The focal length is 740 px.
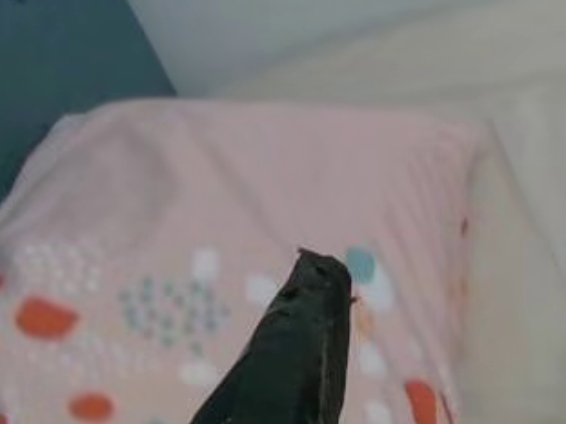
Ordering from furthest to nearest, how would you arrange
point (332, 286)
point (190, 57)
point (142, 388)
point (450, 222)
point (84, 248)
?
point (190, 57), point (450, 222), point (84, 248), point (142, 388), point (332, 286)

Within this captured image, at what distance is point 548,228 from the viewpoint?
1.895 feet

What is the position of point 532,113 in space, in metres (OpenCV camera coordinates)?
(0.240, -0.095, 0.697)

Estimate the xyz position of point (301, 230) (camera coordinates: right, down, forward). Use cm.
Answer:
(1.3, 1.2, 48.2)

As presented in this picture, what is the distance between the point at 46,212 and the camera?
508 mm

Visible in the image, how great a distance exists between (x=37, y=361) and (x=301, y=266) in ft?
1.006

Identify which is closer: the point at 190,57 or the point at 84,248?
the point at 84,248

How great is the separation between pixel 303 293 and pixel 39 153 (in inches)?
21.84

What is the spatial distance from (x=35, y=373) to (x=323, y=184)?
0.229 metres

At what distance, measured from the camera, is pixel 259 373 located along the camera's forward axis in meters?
0.078

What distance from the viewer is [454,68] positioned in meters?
0.802

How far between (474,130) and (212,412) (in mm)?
647

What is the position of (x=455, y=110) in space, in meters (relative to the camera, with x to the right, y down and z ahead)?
(0.177, -0.104, 0.750)

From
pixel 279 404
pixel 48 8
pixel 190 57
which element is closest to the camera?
pixel 279 404

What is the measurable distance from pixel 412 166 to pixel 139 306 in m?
0.251

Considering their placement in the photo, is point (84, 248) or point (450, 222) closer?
point (84, 248)

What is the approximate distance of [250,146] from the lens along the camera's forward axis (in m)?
0.552

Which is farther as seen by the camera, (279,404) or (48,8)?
(48,8)

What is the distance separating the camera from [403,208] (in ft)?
1.740

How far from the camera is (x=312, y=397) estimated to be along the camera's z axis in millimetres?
76

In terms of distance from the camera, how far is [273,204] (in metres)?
0.498

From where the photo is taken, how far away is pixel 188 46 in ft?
3.168

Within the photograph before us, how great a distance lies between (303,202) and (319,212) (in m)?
0.013
